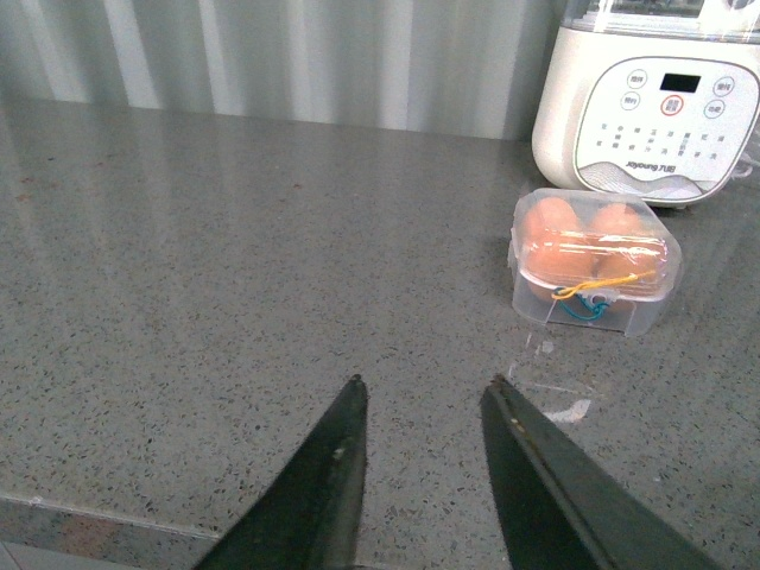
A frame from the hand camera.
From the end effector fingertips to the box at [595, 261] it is 9.8 inches.
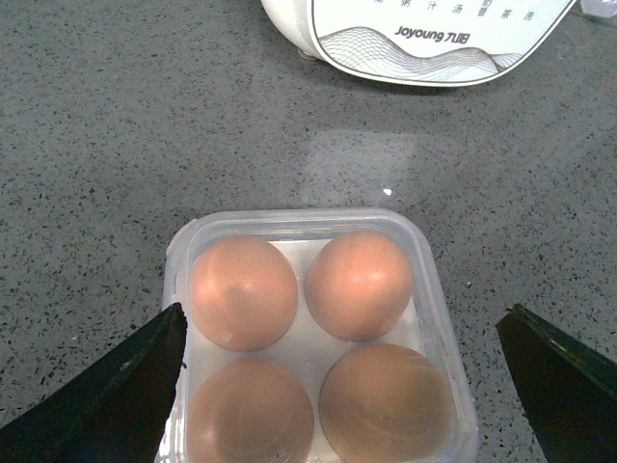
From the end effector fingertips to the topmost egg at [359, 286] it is 1.6 inches.
